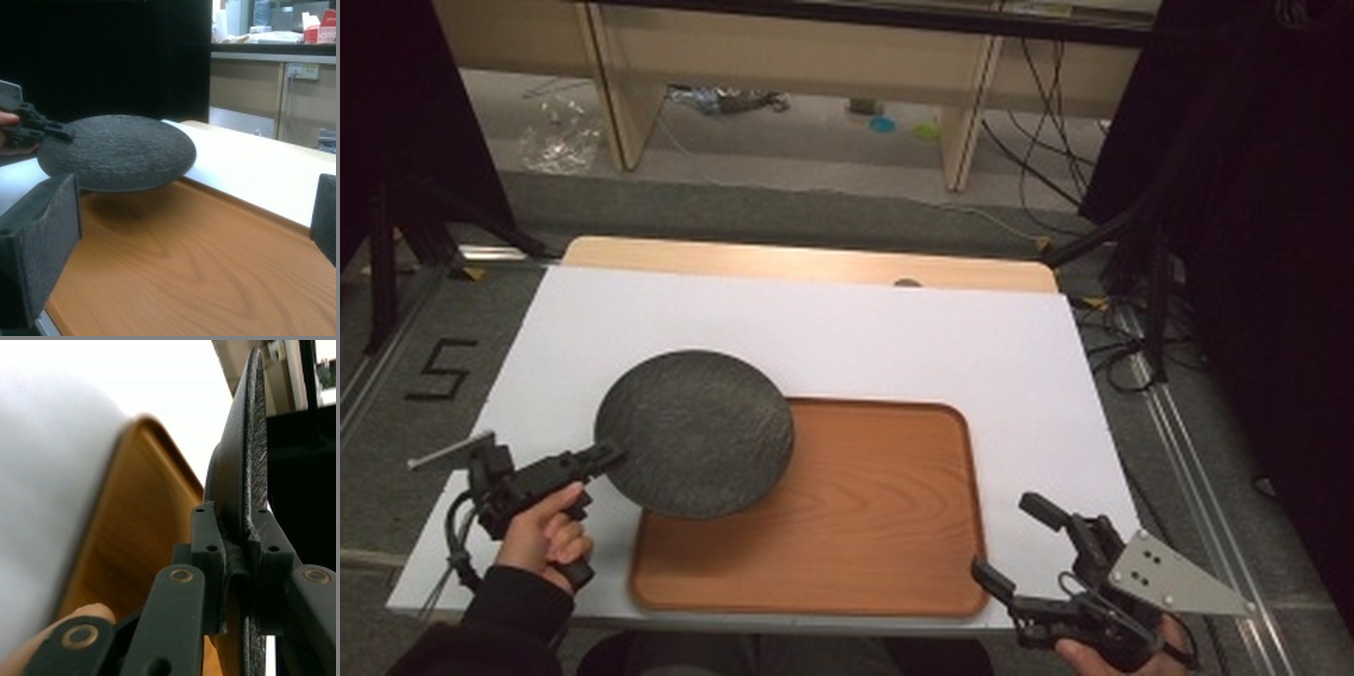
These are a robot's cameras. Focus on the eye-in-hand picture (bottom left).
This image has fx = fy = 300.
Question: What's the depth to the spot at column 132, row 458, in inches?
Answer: Approx. 9 in

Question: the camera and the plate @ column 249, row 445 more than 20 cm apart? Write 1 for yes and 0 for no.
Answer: 0

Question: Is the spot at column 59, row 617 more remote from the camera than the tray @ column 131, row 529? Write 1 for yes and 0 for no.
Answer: 0

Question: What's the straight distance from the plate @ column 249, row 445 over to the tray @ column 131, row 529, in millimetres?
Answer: Approx. 124 mm

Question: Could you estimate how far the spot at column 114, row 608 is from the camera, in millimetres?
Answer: Approx. 191 mm

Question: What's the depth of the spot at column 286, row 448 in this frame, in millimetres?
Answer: Approx. 1249 mm

